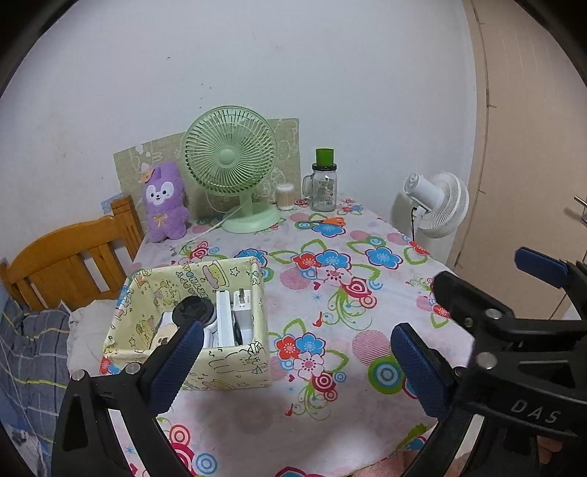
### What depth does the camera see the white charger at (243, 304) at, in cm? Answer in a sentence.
The white charger at (243, 304) has a depth from the camera of 29.9 cm.

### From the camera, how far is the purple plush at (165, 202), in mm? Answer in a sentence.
The purple plush at (165, 202) has a depth from the camera of 525 mm.

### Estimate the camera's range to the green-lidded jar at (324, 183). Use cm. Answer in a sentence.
The range from the camera to the green-lidded jar at (324, 183) is 61.8 cm.

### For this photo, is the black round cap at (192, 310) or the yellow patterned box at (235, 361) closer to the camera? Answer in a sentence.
When the black round cap at (192, 310) and the yellow patterned box at (235, 361) are compared by distance to the camera, the closer is the yellow patterned box.

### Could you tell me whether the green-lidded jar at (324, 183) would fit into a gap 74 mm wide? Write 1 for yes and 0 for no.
0

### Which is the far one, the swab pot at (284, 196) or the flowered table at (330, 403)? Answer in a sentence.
Between the swab pot at (284, 196) and the flowered table at (330, 403), the more distant from the lens is the swab pot.

